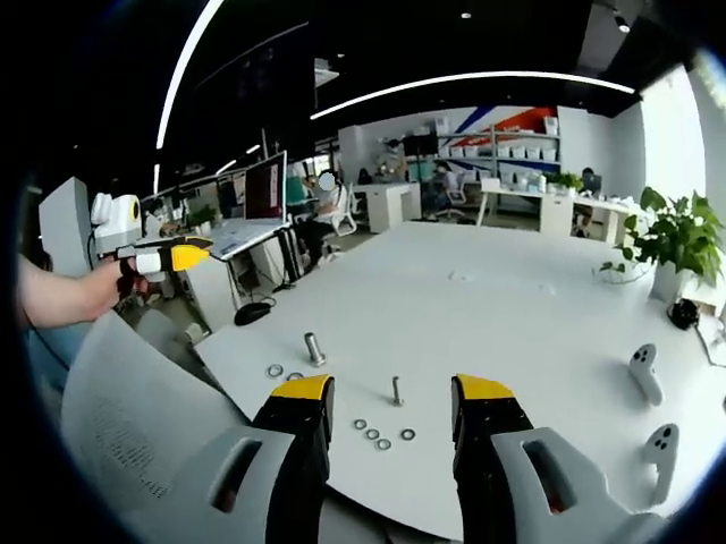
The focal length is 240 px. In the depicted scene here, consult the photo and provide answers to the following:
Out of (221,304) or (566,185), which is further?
(566,185)

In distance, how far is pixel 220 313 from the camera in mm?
1750

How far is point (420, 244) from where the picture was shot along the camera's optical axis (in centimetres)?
94.3

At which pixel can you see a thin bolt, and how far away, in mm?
[396, 392], 298 mm

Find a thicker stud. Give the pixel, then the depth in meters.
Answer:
(314, 348), 0.379 meters

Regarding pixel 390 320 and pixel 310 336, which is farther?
pixel 390 320

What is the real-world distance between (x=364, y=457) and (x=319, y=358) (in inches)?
7.70

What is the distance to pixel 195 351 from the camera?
17.68 inches

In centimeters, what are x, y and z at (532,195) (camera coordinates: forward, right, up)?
(244.6, 185.2, 96.3)

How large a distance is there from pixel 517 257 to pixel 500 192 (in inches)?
91.49

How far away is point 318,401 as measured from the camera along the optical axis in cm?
8.1

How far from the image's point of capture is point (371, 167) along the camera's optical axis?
6.186m

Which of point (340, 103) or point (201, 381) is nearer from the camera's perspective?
point (201, 381)

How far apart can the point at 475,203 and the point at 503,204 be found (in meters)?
0.637

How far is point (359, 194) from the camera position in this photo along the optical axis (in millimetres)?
4376

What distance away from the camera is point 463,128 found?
496.3 cm

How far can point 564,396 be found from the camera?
248 mm

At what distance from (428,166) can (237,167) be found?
463.0cm

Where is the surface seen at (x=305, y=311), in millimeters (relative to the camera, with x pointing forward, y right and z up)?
(572, -190, -94)
